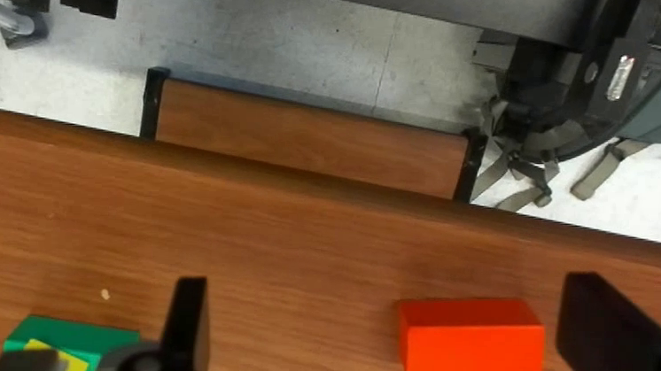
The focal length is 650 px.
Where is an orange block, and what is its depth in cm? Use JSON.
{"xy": [473, 341], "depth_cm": 30.5}
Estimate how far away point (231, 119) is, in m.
1.077
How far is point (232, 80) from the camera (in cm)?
110.1
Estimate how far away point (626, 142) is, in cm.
115.7
